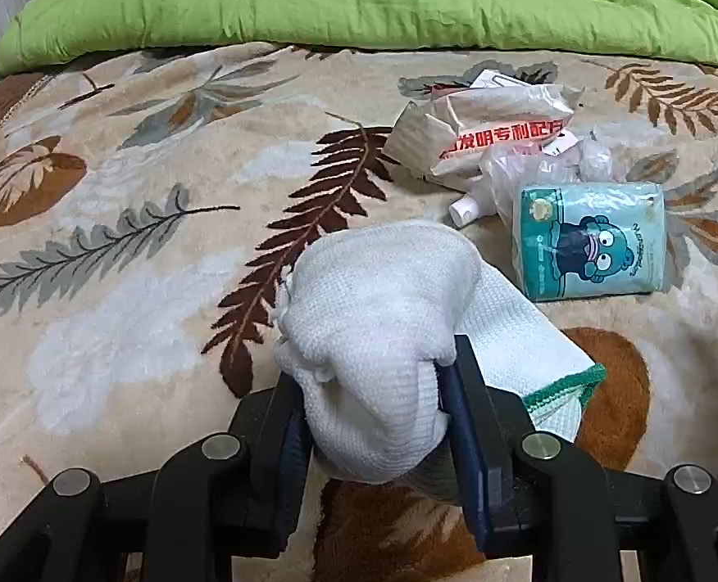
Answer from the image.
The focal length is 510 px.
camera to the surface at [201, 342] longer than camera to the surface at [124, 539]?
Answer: Yep
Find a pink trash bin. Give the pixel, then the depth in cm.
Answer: Not in view
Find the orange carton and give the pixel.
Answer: Not found
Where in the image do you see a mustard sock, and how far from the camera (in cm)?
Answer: Mustard sock not visible
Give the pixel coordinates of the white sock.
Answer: [377, 331]
